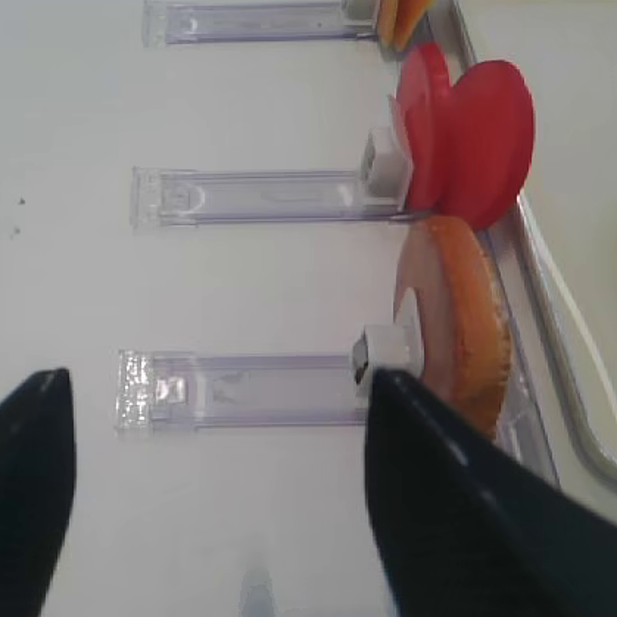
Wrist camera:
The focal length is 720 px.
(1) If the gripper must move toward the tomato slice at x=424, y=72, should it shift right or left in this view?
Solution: Right.
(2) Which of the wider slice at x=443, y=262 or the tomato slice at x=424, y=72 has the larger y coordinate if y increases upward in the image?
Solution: The tomato slice.
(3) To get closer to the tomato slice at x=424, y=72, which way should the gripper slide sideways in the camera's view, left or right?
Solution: Right.
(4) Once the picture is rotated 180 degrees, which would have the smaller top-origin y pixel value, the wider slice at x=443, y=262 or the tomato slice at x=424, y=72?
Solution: The wider slice.
